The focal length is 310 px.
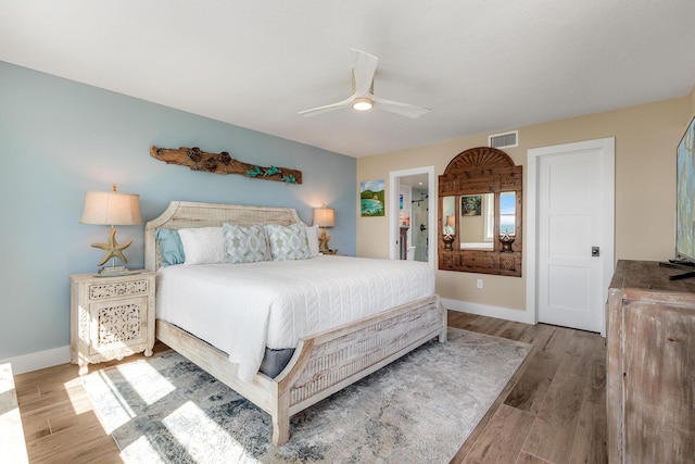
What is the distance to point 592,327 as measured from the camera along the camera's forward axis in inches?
141

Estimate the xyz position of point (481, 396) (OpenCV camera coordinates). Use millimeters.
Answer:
(945, 1155, 2213)

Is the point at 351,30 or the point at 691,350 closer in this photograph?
the point at 691,350

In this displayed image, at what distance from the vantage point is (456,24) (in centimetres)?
197

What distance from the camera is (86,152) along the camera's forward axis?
2848mm

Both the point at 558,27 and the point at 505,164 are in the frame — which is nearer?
the point at 558,27

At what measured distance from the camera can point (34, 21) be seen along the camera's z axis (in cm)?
197

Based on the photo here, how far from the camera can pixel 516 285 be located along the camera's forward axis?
13.3ft

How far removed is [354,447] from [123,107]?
139 inches

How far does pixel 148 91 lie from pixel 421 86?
257 cm

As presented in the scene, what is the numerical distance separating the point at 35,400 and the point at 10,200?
1.55 metres

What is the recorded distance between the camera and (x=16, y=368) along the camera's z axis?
2.51 metres

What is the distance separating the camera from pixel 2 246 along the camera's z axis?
246 cm

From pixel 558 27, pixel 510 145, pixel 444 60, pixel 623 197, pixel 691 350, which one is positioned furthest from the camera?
pixel 510 145

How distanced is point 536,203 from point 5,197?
5.26 metres

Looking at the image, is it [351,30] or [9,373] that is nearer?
[351,30]

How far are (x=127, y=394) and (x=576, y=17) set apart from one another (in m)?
3.79

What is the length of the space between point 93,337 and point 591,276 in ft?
16.2

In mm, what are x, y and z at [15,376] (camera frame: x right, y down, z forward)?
(-2603, 1133, 2465)

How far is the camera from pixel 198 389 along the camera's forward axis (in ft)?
7.46

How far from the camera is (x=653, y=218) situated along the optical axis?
3.14 metres

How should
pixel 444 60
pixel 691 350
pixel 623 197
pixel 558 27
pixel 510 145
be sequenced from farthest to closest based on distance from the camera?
pixel 510 145, pixel 623 197, pixel 444 60, pixel 558 27, pixel 691 350

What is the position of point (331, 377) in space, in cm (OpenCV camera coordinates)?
(-10, 94, 203)
